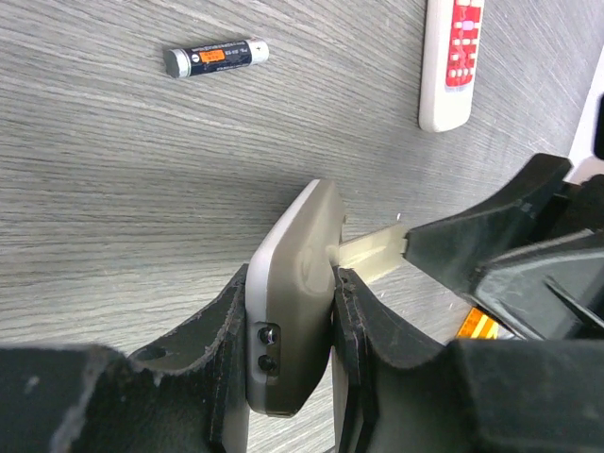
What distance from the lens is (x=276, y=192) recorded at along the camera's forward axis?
205mm

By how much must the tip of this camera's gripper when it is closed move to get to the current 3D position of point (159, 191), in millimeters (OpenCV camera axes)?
(-54, -32, 9)

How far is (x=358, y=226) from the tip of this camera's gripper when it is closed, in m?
0.12

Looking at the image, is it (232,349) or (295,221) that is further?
(295,221)

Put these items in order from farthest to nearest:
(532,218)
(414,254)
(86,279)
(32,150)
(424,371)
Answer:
(532,218) > (414,254) > (86,279) > (32,150) > (424,371)

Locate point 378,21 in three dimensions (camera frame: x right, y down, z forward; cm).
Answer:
(4.3, -11.5, 22.6)

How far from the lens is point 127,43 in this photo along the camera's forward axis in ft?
0.45

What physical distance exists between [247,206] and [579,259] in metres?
0.15

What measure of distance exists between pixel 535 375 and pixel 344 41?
0.21 meters

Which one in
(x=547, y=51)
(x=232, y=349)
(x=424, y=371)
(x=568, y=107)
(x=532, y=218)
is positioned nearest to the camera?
(x=424, y=371)

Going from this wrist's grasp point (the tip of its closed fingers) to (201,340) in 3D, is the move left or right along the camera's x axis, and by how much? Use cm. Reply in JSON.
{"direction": "left", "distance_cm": 1.9}

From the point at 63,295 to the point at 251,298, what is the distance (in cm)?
8.3

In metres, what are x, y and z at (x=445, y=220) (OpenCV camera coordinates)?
(0.072, -0.003, 0.202)

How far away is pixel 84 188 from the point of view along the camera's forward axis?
139mm

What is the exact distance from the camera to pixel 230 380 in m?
0.08

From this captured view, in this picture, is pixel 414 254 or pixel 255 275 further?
pixel 414 254

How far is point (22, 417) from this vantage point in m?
0.03

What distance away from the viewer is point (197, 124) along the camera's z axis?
163mm

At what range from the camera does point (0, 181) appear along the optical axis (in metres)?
0.12

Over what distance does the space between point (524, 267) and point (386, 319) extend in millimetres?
96

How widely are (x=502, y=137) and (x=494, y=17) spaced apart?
0.424ft

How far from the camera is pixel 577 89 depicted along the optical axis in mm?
594

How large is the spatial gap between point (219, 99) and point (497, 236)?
0.525 ft

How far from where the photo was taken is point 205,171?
17.2cm

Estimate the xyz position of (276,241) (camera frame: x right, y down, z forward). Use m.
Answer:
(-0.007, 0.004, 0.113)

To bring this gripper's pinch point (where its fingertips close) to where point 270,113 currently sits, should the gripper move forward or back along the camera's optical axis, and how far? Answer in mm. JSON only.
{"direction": "forward", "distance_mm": 39}

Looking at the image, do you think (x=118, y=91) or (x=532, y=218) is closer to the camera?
(x=118, y=91)
